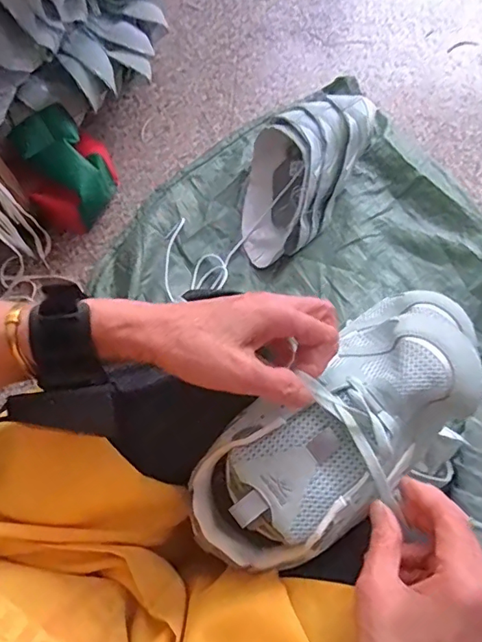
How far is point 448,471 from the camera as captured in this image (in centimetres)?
71.8

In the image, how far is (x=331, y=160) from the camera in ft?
2.647

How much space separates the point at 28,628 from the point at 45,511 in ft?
0.330

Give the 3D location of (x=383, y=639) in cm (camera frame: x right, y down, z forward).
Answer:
(8.0, 17.8, 27.9)

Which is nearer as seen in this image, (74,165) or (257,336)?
(257,336)

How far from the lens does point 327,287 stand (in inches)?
34.35

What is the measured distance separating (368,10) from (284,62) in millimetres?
209

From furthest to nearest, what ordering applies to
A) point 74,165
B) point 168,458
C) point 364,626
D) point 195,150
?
point 195,150 → point 74,165 → point 168,458 → point 364,626

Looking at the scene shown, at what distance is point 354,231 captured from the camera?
0.897m

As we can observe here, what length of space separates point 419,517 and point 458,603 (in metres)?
0.076

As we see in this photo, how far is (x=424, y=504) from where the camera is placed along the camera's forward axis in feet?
1.060

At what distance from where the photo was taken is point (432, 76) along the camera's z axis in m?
0.982

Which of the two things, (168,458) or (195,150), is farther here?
(195,150)

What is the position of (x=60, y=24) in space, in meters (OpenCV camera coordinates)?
(-0.276, -0.452, 0.763)

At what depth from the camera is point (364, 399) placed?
0.363 metres

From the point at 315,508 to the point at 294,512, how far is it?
1.5 cm

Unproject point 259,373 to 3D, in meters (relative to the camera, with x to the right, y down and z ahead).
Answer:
(0.011, 0.032, 0.298)

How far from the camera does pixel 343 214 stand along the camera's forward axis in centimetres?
90.1

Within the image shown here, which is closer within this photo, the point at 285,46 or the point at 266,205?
the point at 266,205

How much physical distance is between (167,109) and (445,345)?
84.4 cm

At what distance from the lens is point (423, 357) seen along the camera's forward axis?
369mm

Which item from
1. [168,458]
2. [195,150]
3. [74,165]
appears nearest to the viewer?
[168,458]

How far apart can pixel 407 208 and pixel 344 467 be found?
26.69 inches
